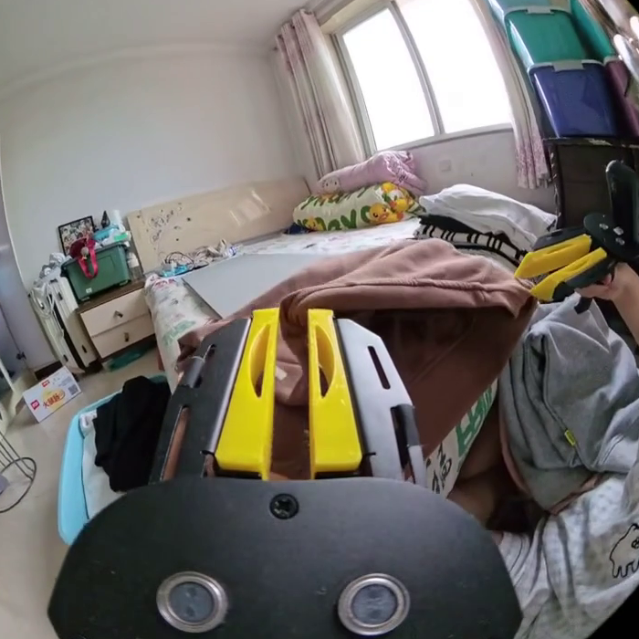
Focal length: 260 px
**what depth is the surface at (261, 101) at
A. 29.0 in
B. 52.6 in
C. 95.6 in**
C

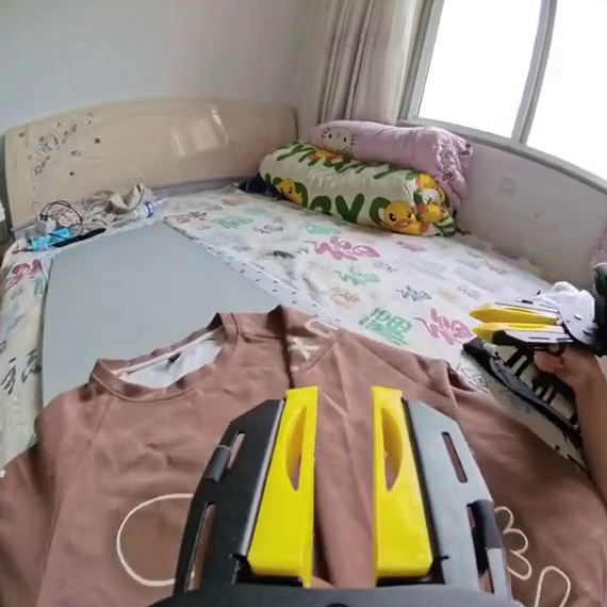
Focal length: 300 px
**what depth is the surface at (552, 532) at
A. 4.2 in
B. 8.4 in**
B

